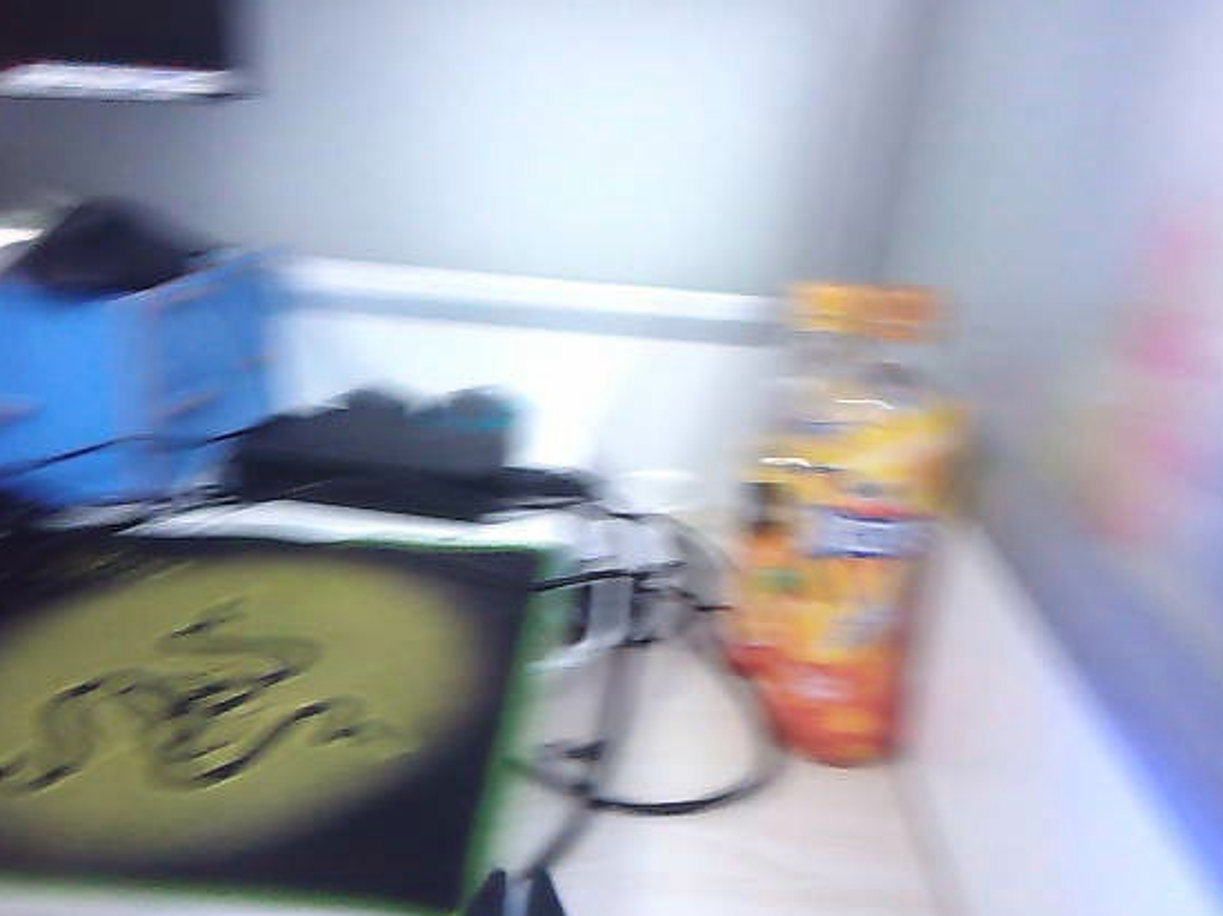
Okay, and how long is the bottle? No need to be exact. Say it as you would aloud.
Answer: twenty-three centimetres
